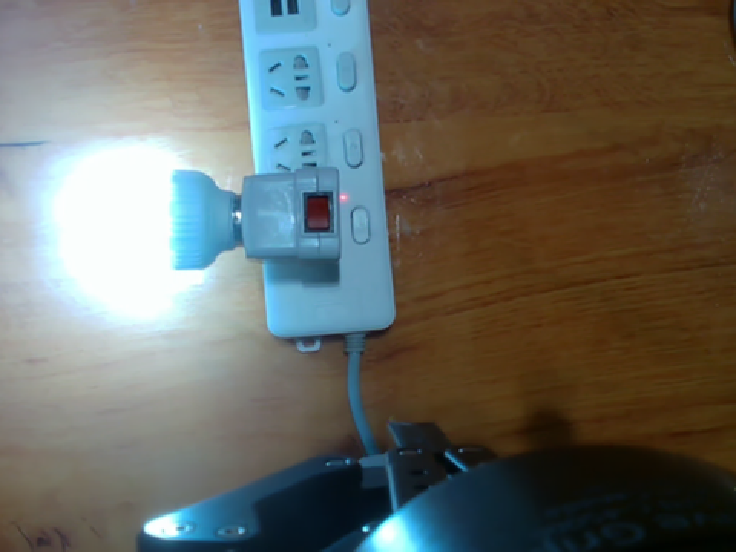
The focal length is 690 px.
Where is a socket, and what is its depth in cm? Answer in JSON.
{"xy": [290, 63], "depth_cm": 37.8}
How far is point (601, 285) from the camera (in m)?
0.403
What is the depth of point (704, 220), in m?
0.403
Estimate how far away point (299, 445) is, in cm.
40.1
